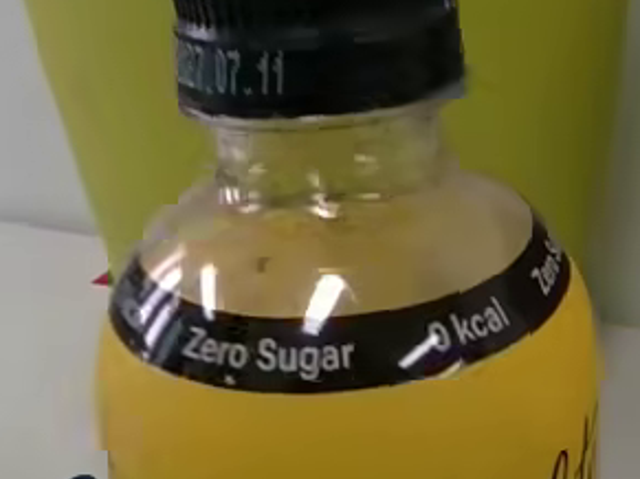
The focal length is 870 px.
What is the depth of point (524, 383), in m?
0.087
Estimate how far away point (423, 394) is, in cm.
8.2
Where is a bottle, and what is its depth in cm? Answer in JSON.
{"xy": [348, 431], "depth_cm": 8.1}
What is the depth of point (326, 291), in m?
0.084
